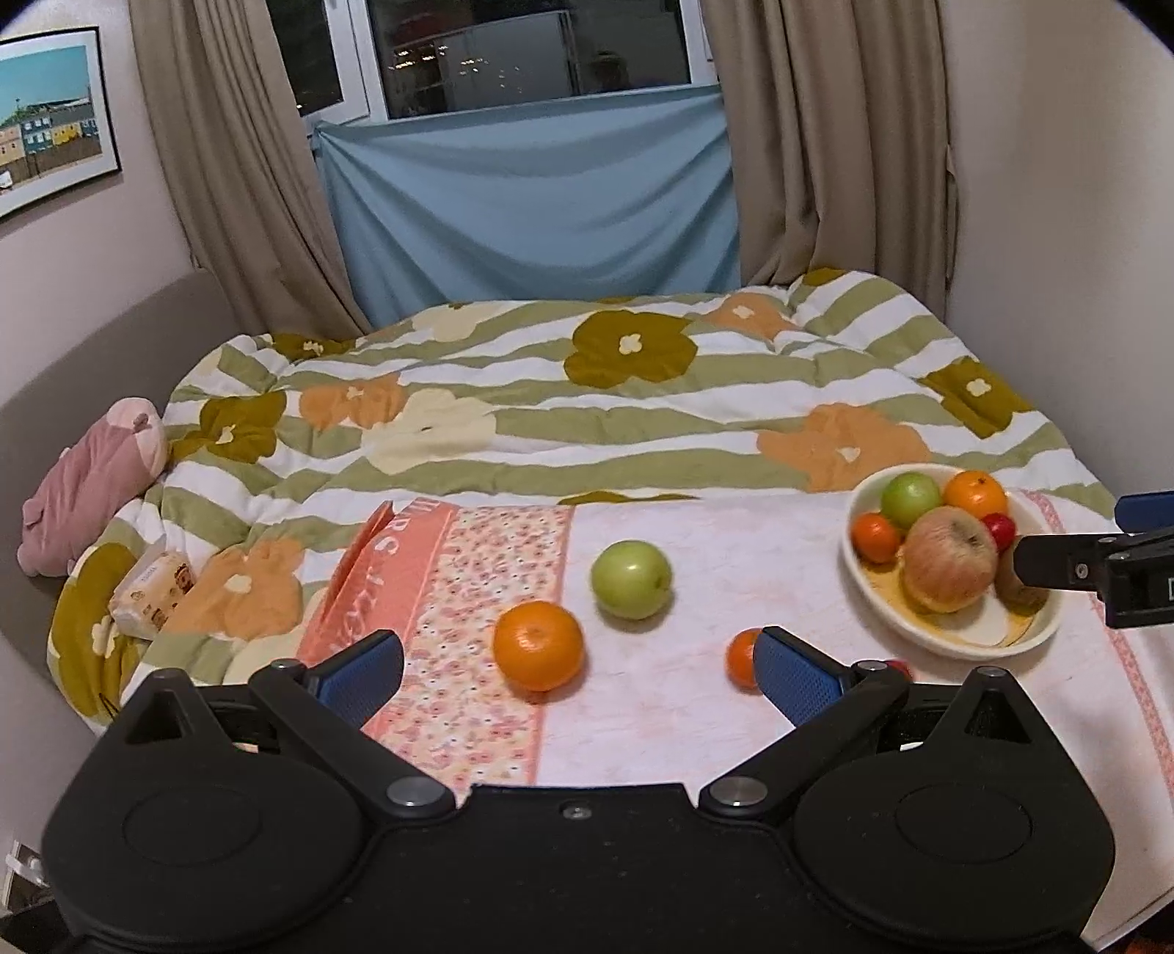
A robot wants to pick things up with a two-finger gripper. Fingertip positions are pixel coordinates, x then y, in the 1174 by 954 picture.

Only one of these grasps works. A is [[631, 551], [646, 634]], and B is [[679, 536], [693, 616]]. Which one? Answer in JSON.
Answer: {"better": "A", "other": "misses"}

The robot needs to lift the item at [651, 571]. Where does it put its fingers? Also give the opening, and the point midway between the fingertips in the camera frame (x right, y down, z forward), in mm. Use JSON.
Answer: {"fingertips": [[583, 579], [681, 605]], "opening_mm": 74, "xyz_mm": [37, 57, 380]}

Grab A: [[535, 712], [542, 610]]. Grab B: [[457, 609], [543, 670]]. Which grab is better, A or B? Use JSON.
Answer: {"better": "A", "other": "finger_hits_object"}

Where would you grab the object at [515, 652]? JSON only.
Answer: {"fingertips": [[484, 676], [599, 638]]}

